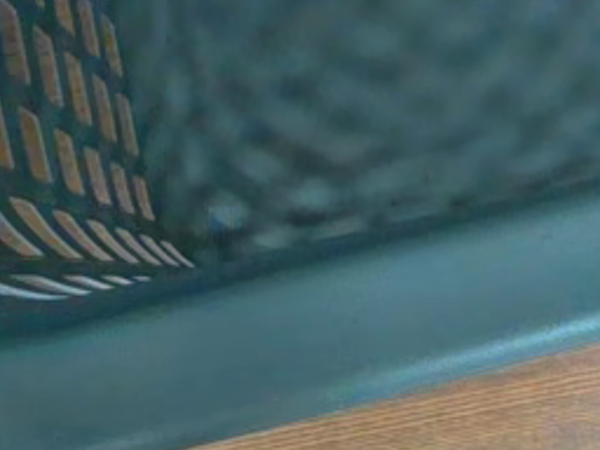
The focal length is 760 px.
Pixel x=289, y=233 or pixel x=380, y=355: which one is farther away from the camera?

pixel x=289, y=233

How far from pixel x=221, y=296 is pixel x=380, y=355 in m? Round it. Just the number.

0.02

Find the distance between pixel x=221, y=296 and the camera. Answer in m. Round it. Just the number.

0.08

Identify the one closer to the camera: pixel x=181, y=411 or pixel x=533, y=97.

pixel x=181, y=411

